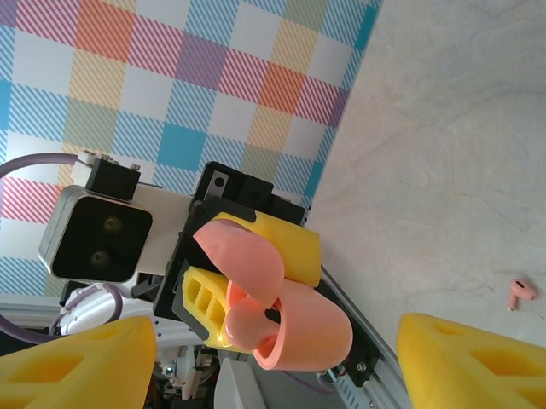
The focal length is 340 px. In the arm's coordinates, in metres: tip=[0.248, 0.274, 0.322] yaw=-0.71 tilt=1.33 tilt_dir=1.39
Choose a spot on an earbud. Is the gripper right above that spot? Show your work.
Earbud: at (520, 290)
Going straight down, the gripper lands at: (295, 333)
Error right in the picture ≈ -0.093 m, ignoring height (the point only appears right of the landing spot because of the viewpoint)
Error up in the picture ≈ 0.073 m
Picture right, in the arm's axes = (cos(yaw), sin(yaw)) = (cos(-0.71), sin(-0.71)) = (0.758, -0.652)
Picture up, in the arm's axes = (-sin(yaw), cos(yaw)) = (0.652, 0.758)
Move = error right × picture right + error up × picture up = -0.093 × (0.758, -0.652) + 0.073 × (0.652, 0.758) = (-0.023, 0.116) m
Goal = tip + move = (0.248, 0.274) + (-0.023, 0.116) = (0.225, 0.390) m
Length of the move = √((-0.023)² + 0.116²) = 0.118 m
Lined up (within 0.02 m)? 0.118 ≥ 0.02, so no
